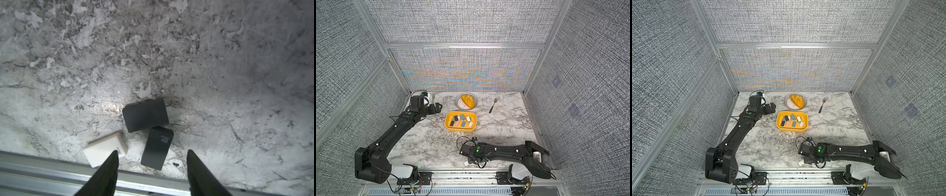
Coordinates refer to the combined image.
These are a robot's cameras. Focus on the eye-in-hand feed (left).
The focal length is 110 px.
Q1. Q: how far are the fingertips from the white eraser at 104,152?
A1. Estimated at 2.5 inches.

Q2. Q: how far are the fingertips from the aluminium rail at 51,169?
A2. Estimated at 5.8 inches.

